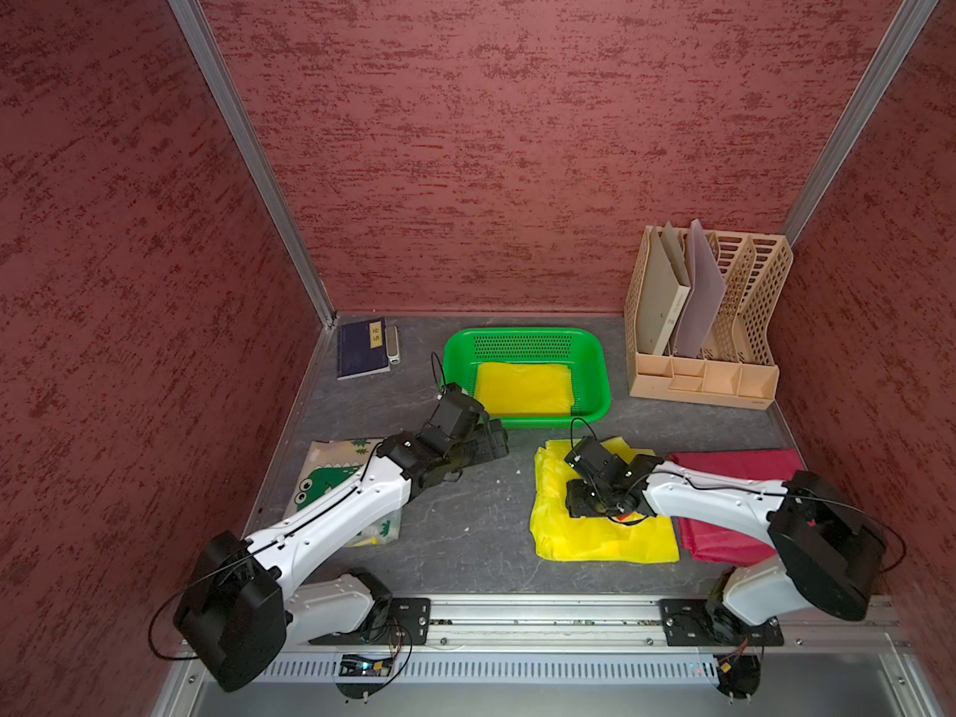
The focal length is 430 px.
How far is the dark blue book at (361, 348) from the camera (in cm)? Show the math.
Actual size ≈ 13.1 cm
Opposite edges: (336, 353), (386, 344)
Size in the image = √((386 - 336)² + (353 - 344)²) = 51 px
Depth = focal length × actual size / size in the image = 430 × 13.1 / 51 = 110.5 cm
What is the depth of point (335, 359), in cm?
112.5
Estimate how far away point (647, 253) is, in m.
1.01
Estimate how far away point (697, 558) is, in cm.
81.2
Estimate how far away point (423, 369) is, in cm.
111.4
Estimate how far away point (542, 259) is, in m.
1.12
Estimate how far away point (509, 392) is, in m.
1.05
